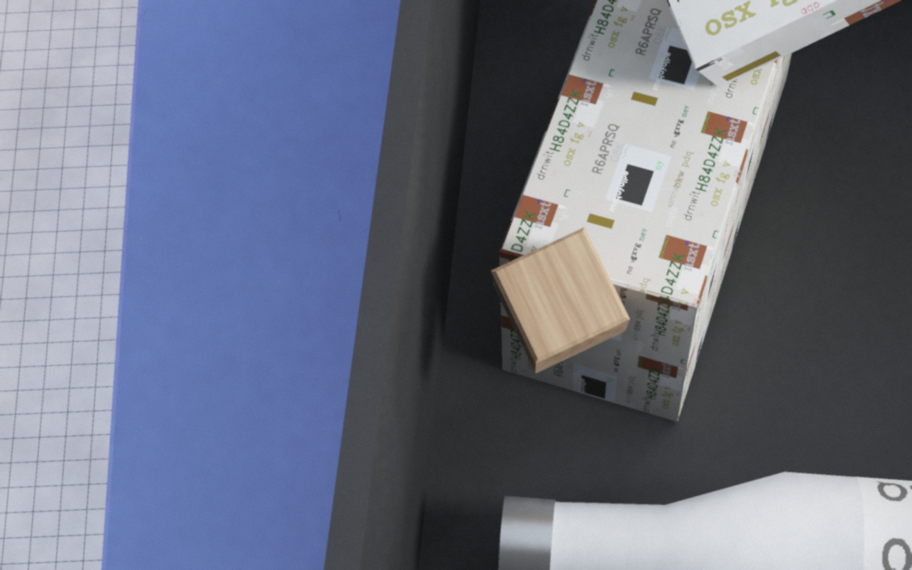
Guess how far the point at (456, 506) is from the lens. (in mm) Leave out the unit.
656
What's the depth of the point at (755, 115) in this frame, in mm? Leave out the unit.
622
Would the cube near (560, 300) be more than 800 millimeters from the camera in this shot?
no
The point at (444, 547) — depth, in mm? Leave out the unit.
649
